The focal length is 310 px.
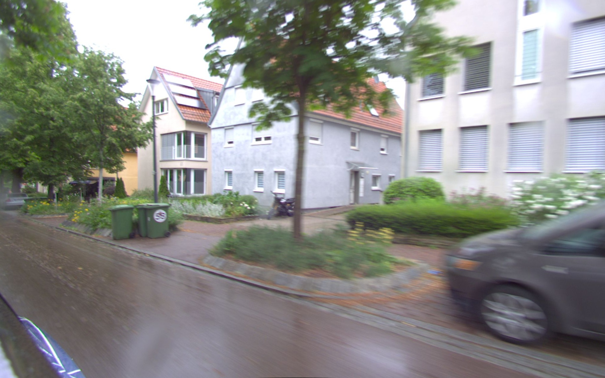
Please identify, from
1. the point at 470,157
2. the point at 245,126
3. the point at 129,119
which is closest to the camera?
the point at 470,157

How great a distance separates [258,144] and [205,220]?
5.99 m

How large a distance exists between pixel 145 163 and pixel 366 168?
19867 millimetres

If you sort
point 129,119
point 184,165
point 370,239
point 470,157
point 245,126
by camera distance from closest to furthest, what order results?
point 370,239, point 470,157, point 129,119, point 245,126, point 184,165

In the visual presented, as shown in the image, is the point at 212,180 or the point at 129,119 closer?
the point at 129,119

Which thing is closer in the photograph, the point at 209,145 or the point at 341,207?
the point at 341,207

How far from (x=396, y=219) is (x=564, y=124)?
6.00 m

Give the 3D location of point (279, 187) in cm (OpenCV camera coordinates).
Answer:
(-100, -3, 1745)

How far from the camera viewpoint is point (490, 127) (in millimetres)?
10798

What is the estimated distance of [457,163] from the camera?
11379mm

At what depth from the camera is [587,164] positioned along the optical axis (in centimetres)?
917

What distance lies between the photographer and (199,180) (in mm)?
28745

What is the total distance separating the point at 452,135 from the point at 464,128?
0.47m

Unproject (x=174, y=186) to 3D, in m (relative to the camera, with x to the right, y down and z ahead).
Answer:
(-9.73, -0.11, 24.83)

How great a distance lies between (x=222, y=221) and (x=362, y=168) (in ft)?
29.6

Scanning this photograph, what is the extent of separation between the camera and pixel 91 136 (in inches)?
553

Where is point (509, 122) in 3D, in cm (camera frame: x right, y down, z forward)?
(691, -209, 1029)

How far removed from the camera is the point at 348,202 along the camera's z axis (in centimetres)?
1915

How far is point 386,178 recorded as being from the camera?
883 inches

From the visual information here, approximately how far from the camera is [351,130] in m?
19.4

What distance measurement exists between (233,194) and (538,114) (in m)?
13.4

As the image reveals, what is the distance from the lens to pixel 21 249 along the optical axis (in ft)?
28.2
